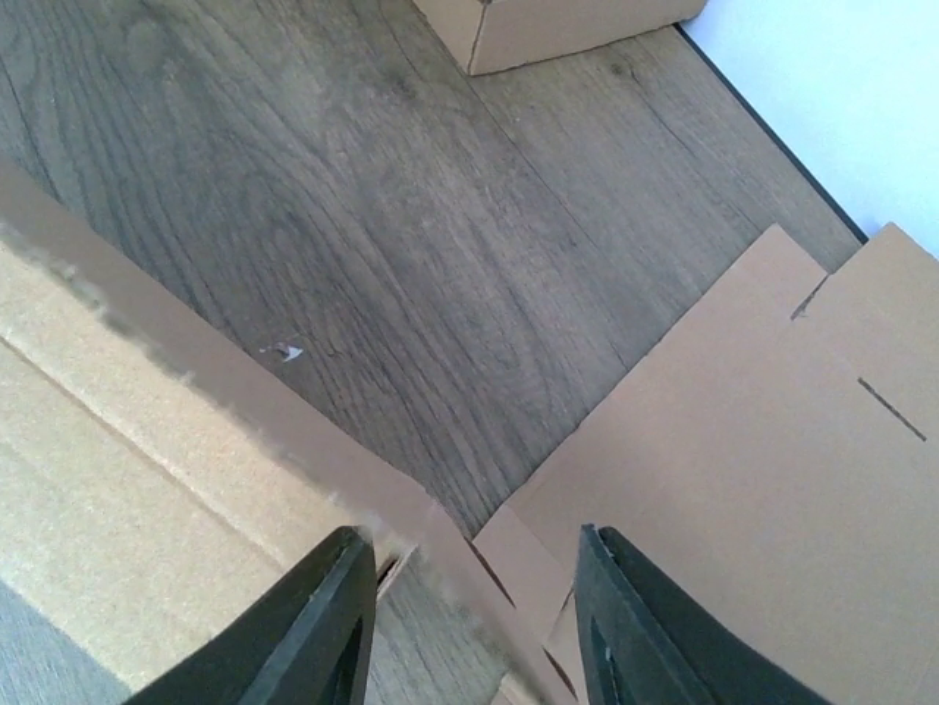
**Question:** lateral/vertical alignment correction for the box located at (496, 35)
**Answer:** 1.5 cm to the right and 10.5 cm up in the gripper's frame.

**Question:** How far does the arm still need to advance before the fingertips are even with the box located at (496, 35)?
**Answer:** Around 40.7 cm to go.

